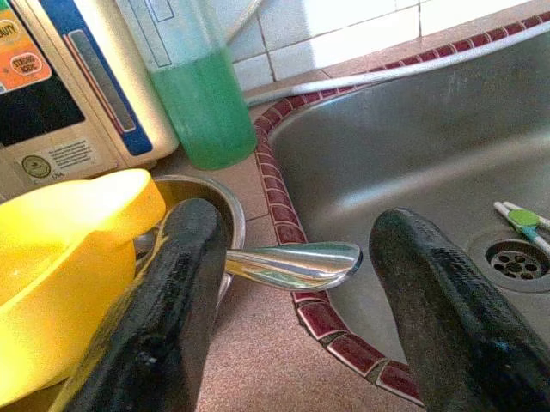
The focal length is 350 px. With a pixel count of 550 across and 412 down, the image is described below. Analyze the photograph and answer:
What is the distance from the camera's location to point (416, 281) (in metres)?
0.08

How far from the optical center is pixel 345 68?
0.41 metres

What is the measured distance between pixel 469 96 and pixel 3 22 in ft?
1.38

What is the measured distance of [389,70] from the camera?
36.2cm

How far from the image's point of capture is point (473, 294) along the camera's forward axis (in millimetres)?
63

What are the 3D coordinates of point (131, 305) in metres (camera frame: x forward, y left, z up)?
(0.061, 0.026, -0.018)

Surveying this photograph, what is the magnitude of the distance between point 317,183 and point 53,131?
0.25 meters

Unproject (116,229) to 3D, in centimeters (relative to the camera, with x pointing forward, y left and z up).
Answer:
(14.2, 6.6, -1.0)

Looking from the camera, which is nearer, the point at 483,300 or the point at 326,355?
the point at 483,300

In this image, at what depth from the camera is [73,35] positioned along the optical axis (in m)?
0.22

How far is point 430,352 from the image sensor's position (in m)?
0.07

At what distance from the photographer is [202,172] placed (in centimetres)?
28.4

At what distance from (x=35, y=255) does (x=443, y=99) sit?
396mm

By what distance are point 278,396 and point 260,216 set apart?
112 millimetres

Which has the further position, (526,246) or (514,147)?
(514,147)

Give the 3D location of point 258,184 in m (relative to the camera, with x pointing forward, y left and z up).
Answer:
(0.251, 0.014, 0.016)

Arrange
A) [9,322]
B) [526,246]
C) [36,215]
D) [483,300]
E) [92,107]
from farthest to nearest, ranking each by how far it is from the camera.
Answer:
1. [526,246]
2. [92,107]
3. [36,215]
4. [9,322]
5. [483,300]

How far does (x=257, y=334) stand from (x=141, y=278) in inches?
3.60

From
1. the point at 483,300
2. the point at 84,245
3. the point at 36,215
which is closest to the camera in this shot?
the point at 483,300

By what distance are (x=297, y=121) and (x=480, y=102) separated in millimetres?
216

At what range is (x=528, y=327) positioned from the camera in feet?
0.20

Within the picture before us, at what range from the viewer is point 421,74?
0.36m

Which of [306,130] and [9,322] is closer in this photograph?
[9,322]
